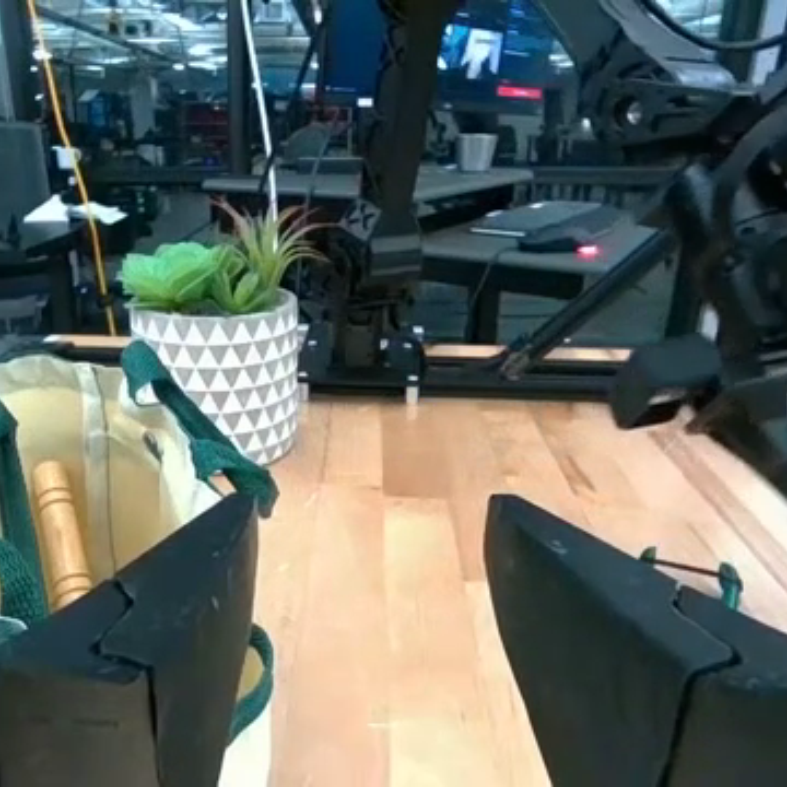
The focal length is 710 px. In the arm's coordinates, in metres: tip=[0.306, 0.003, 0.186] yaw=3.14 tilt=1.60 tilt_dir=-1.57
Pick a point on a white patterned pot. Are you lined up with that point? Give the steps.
White patterned pot: at (226, 353)
Going straight down, the gripper lands: below the picture
Offset right in the picture ≈ -0.067 m
Offset up in the picture ≈ 0.408 m
Picture right, in the arm's axes = (cos(yaw), sin(yaw)) = (cos(3.14), sin(3.14)) = (-1.000, 0.002)
Picture up, in the arm's axes = (-sin(yaw), cos(yaw)) = (-0.002, -1.000)
Move = offset right * picture right + offset up * picture up = -0.067 * (-1.000, 0.002) + 0.408 * (-0.002, -1.000) = (0.066, -0.408) m
Target = tip + move = (0.306, 0.003) + (0.066, -0.408) = (0.372, -0.405) m
Length of the move = sqrt(0.066^2 + (-0.408)^2) = 0.413 m
Lined up (within 0.02 m)? 0.413 >= 0.02, so no
